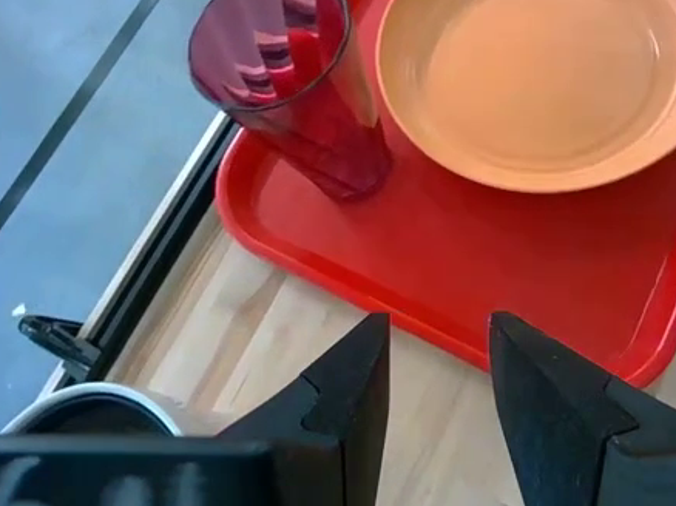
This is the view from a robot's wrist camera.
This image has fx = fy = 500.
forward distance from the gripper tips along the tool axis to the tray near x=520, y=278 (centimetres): 23
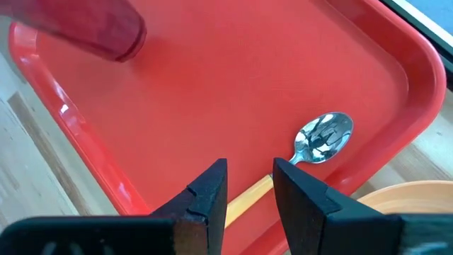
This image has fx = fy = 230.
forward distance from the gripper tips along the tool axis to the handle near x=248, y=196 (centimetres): 11
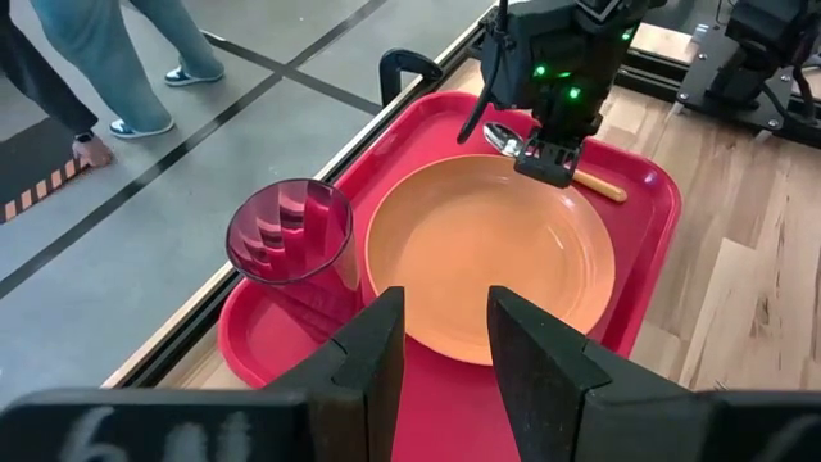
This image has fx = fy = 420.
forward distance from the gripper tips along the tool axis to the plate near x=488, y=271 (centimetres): 31
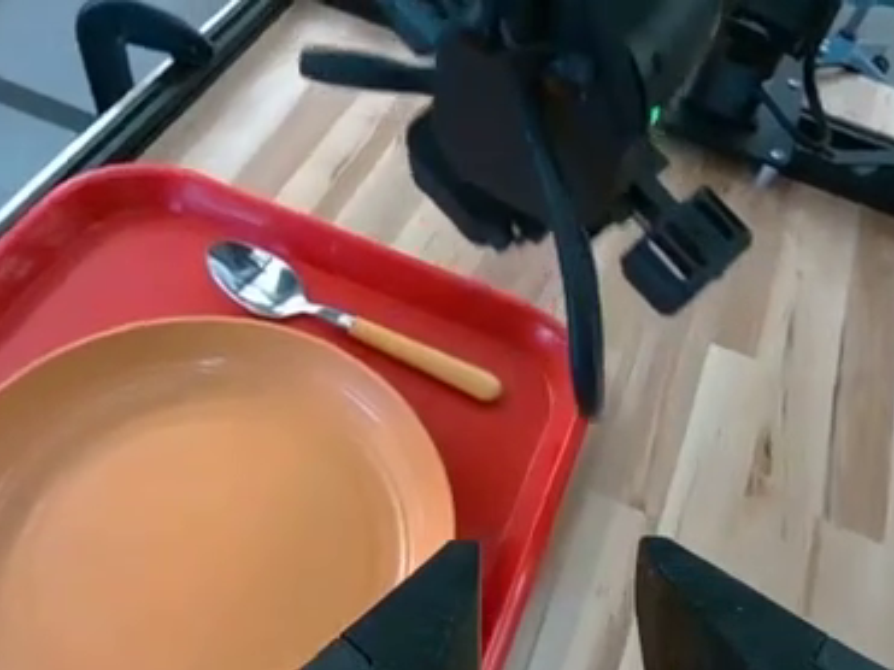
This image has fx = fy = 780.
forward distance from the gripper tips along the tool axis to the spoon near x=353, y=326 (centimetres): 37
